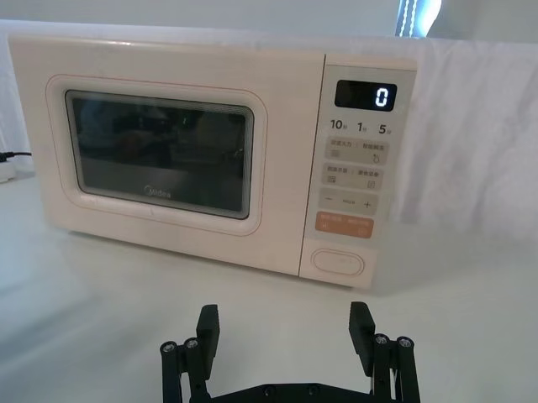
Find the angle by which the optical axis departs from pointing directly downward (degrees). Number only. 67
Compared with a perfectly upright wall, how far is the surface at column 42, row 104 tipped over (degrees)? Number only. 1
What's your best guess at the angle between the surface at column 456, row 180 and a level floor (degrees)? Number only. 89
